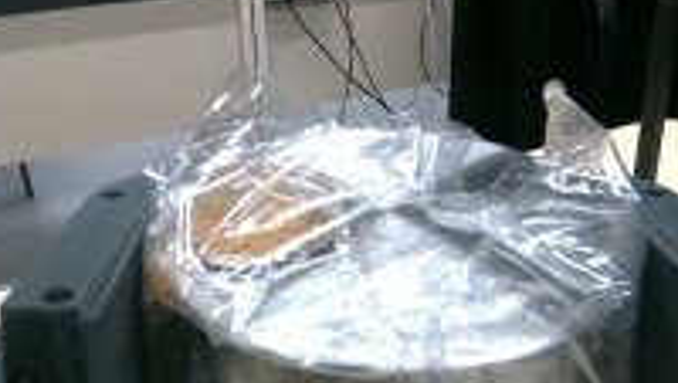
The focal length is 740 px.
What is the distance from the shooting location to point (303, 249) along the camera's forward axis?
3.19 inches

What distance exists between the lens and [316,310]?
73mm

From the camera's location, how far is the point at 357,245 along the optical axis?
8.1cm

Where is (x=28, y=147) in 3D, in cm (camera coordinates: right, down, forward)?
(-65.2, -9.3, 152.1)

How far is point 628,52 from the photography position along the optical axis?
143.5 cm

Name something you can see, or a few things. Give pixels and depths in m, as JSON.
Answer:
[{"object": "jar", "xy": [381, 306], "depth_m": 0.074}]

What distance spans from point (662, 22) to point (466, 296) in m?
0.40

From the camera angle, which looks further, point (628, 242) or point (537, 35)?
point (537, 35)

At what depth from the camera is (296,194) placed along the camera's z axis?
0.291ft

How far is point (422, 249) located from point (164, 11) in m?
1.56

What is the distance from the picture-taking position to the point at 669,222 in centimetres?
8.6

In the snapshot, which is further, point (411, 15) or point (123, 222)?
point (411, 15)

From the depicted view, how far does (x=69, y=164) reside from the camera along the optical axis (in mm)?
2395

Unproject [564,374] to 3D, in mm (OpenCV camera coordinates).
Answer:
(22, 18, 72)

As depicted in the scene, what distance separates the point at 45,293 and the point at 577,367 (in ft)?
0.17

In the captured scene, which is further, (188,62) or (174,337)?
(188,62)

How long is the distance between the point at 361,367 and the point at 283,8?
164.6cm

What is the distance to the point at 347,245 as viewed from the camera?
81 millimetres
